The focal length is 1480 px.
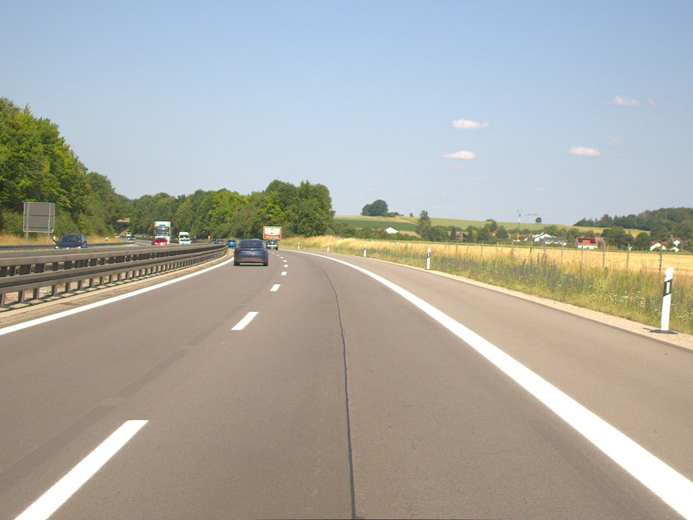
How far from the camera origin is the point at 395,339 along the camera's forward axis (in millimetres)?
21662

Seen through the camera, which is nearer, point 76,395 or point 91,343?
point 76,395

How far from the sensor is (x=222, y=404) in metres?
13.2

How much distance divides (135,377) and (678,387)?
5659 millimetres

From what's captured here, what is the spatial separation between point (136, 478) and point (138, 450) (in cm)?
116

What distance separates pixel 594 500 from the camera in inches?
340

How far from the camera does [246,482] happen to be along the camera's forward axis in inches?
361

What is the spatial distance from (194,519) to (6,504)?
1242 mm

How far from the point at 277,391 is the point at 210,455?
13.4 ft

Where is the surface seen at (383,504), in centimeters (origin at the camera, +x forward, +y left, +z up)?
(852, -21, -139)

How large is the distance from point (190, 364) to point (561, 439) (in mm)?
6983

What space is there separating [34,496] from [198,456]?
1.76 metres

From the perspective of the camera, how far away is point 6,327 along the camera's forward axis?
927 inches

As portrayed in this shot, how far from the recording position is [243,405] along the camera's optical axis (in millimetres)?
13304

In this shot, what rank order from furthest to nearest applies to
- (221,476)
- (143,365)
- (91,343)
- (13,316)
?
(13,316), (91,343), (143,365), (221,476)

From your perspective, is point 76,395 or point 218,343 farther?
point 218,343

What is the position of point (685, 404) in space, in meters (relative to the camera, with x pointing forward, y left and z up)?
(13.47, -3.09, -1.31)

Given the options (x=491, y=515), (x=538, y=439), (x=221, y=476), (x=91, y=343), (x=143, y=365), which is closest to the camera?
(x=491, y=515)

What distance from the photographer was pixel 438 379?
51.3 feet

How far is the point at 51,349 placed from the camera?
1923 centimetres

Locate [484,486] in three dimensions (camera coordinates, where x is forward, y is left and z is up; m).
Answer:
(9.02, -0.84, -1.37)

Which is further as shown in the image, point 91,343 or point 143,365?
point 91,343

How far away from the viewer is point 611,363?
17.8 m
